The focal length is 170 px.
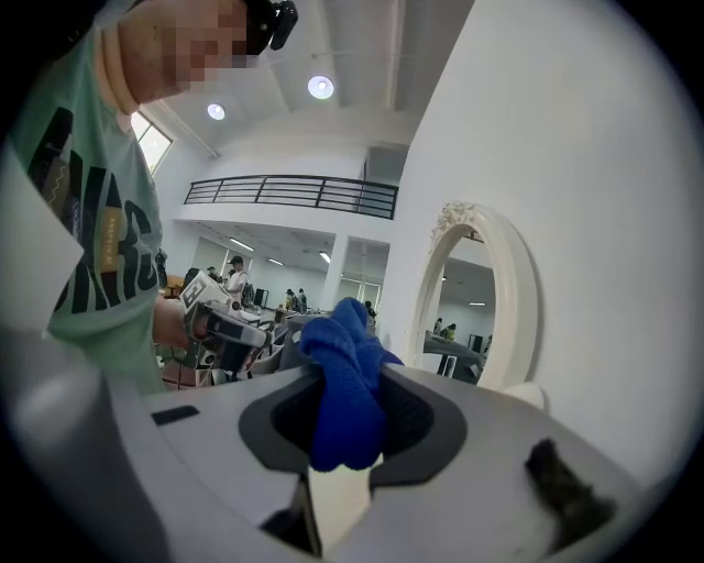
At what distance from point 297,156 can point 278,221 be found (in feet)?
6.470

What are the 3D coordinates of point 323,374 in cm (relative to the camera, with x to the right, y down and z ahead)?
(-1.8, 5.4, 8.8)

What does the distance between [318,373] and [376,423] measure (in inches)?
1.77

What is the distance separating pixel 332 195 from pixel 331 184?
322mm

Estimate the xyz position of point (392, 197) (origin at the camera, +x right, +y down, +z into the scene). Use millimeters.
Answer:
(772, -1760, 3184)

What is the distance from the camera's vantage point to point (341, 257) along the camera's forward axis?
2936mm

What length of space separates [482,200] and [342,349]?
52.9cm

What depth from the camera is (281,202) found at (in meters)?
3.219

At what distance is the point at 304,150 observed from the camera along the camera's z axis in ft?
11.456

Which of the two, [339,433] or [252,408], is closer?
[252,408]

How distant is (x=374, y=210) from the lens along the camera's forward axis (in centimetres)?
317.3

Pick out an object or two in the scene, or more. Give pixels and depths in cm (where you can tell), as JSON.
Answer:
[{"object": "cloth", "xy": [349, 386], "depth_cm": 8.5}, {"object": "mirror", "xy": [473, 309]}]

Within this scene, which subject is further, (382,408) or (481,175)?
(481,175)

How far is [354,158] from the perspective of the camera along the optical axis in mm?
3496

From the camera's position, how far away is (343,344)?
0.307ft

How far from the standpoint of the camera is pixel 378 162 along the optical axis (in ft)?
11.618

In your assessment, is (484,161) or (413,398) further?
(484,161)

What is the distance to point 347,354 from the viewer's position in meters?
0.092
